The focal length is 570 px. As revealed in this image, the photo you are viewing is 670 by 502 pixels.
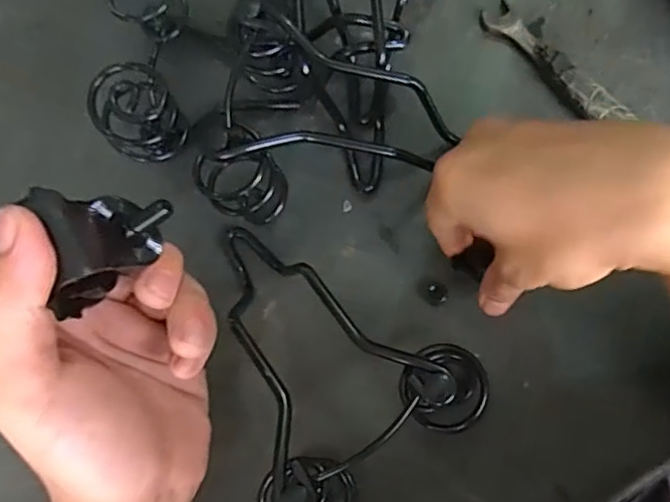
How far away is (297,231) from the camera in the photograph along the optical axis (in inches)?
14.38

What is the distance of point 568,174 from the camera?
208 mm

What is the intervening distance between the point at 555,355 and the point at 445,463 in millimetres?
91

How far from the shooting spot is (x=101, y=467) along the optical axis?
8.76 inches

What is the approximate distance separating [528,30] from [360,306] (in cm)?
21.8

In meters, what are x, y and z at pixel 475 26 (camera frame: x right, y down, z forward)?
(0.098, -0.152, 0.388)

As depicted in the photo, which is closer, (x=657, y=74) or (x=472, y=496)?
(x=472, y=496)

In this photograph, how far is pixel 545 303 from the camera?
31.6 centimetres

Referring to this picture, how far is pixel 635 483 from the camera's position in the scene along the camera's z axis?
0.950 ft

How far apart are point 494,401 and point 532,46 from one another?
0.753ft

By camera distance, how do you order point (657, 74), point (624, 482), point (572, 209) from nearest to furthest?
point (572, 209), point (624, 482), point (657, 74)

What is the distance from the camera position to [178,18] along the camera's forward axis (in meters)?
0.41

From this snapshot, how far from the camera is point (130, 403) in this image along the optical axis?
0.793 ft

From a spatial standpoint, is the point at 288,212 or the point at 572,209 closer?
the point at 572,209

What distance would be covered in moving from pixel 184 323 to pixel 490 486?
192 mm

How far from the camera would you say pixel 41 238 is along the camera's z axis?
21.9 cm

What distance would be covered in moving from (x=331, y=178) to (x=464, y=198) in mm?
144

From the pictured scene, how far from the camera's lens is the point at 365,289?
347mm

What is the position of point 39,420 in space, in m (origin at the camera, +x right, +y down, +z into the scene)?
(-0.099, 0.059, 0.213)

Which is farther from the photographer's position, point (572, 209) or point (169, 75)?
point (169, 75)

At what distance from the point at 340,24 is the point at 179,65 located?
0.361 feet

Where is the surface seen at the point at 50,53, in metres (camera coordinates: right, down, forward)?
(-0.185, -0.131, 0.437)

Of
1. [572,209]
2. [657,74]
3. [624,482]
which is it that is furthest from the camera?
[657,74]
